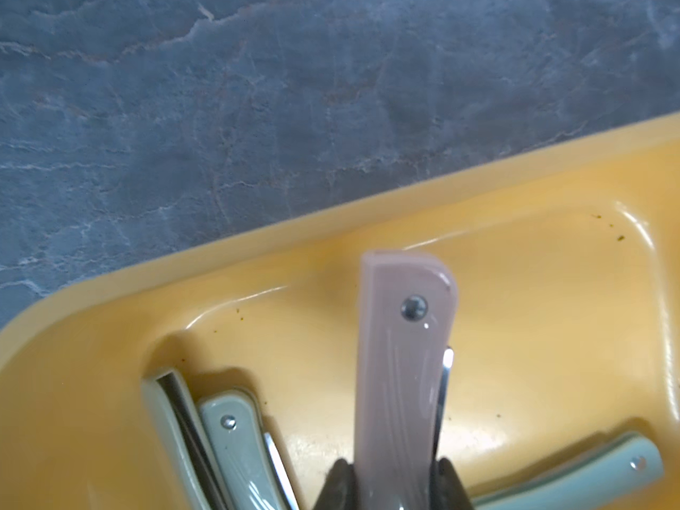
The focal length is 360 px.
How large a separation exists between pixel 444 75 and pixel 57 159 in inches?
5.96

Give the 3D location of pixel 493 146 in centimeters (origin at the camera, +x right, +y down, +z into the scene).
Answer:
(6.3, -4.1, 14.0)

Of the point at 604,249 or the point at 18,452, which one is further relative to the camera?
the point at 604,249

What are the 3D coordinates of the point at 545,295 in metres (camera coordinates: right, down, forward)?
(0.088, 0.016, 0.141)

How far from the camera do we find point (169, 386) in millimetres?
144

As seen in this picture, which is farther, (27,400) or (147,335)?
(147,335)

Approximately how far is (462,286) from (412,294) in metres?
0.07

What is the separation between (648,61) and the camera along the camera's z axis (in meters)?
0.13

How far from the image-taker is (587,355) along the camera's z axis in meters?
0.14

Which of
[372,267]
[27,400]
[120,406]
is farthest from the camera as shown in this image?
[120,406]

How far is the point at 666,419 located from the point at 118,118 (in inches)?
10.29

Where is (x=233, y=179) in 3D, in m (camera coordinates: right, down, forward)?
(-0.040, -0.027, 0.149)

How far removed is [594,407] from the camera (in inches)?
5.66

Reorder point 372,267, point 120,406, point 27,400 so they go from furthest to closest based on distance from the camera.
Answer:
point 120,406 > point 27,400 > point 372,267

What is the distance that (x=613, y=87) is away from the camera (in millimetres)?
134

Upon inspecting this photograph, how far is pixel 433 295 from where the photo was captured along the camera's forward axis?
0.249 feet

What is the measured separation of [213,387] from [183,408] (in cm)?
1.3

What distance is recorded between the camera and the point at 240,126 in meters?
0.15

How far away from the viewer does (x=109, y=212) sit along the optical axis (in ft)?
0.50

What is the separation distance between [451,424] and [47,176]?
0.19m

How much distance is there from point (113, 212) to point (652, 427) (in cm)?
24.8

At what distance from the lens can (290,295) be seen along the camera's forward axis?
148 mm
